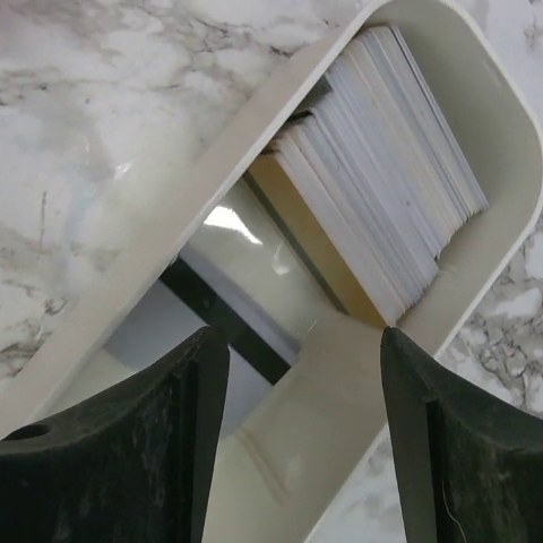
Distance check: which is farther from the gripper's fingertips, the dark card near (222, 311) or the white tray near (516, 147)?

the white tray

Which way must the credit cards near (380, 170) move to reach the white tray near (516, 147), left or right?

right

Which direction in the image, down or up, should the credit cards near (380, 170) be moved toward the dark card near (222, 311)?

down

